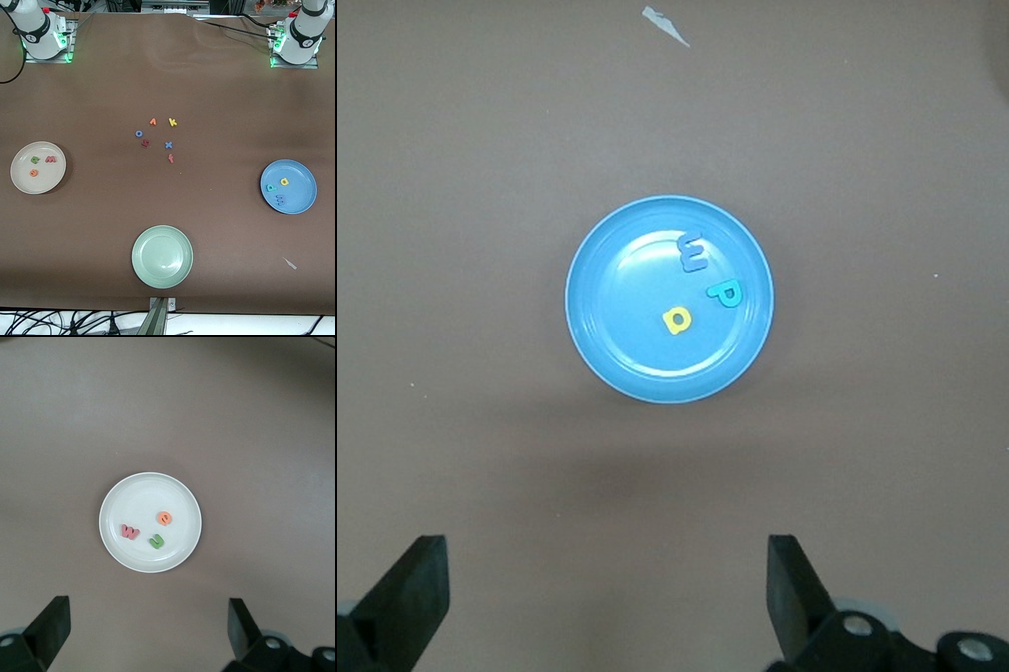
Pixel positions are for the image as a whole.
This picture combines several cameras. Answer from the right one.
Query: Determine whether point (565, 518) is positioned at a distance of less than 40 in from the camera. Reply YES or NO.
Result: YES.
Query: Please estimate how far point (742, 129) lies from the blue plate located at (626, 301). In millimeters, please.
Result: 199 mm.
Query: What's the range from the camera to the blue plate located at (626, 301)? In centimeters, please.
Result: 53.1 cm.
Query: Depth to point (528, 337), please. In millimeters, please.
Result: 538 mm.
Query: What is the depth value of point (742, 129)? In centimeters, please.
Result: 52.5 cm.
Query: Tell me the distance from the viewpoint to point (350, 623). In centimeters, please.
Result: 10.1 cm.
